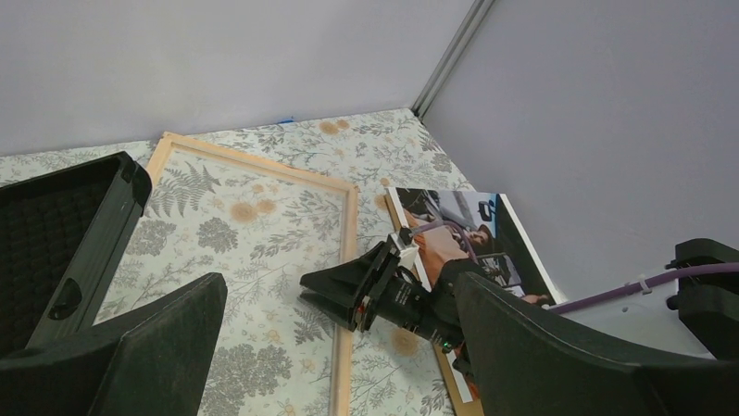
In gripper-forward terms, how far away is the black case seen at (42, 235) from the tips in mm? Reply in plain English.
165 mm forward.

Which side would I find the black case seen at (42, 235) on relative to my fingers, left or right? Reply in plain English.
Left, as far as I can tell.

